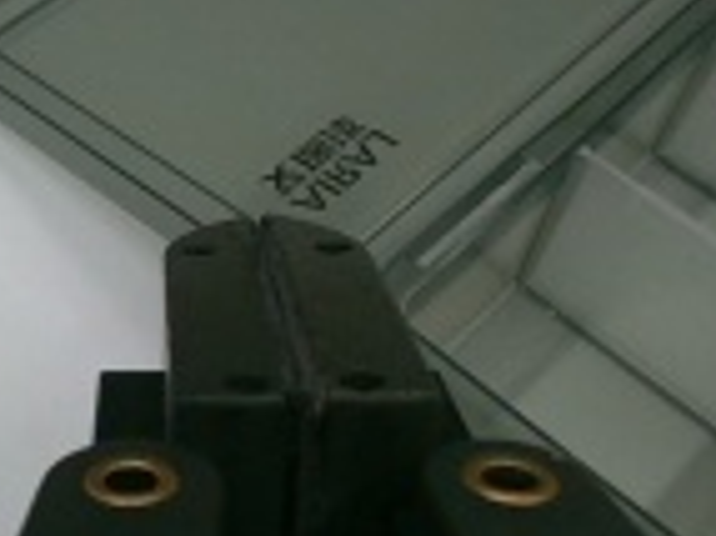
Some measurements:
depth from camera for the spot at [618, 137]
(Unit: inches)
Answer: 9.7
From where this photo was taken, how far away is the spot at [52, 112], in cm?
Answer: 24.0
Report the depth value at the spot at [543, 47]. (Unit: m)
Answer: 0.271
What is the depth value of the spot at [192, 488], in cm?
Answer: 7.4
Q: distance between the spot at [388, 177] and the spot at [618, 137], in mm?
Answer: 51
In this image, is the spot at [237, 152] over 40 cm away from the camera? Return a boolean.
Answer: false
